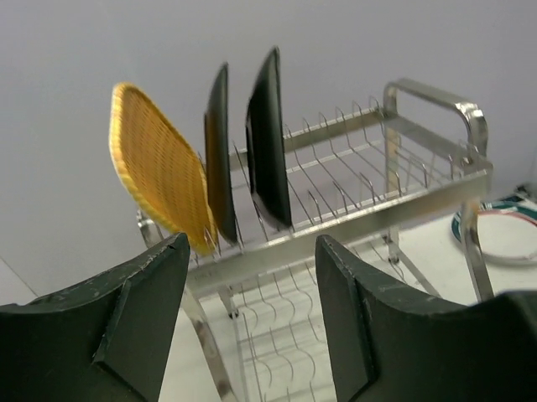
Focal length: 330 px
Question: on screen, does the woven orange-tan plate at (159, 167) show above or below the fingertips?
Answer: Above.

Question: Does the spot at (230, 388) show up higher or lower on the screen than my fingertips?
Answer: Lower.

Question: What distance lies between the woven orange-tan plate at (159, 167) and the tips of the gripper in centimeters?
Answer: Roughly 29.9 cm.

